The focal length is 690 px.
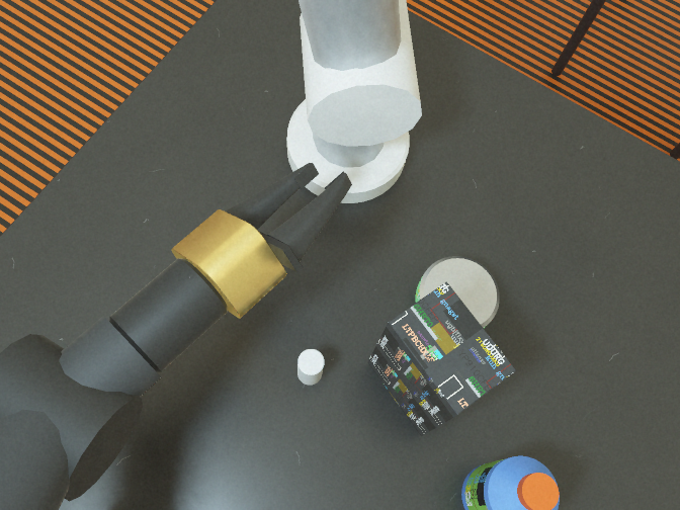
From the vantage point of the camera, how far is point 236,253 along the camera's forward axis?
1.638ft

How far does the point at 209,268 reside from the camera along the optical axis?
49.3 centimetres

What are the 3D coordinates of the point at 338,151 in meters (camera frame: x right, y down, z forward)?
(-0.002, -0.110, 0.731)

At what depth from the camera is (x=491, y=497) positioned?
0.58 metres

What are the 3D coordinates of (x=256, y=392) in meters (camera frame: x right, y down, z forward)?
(-0.085, 0.140, 0.702)

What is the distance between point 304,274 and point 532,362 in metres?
0.26

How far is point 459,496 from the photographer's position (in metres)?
0.68

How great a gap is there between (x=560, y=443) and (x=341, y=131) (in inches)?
15.20

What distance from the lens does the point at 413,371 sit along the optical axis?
1.921 feet

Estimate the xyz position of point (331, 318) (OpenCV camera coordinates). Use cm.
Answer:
(-0.9, 6.8, 73.4)

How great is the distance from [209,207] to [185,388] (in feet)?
0.66

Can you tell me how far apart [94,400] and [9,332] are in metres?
0.30

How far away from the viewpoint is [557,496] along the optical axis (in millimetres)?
550

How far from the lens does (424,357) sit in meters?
0.56

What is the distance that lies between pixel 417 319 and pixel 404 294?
18.1cm

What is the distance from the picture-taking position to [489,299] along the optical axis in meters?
0.72

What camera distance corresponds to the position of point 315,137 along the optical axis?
0.75m

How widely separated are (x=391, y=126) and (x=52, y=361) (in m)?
0.36
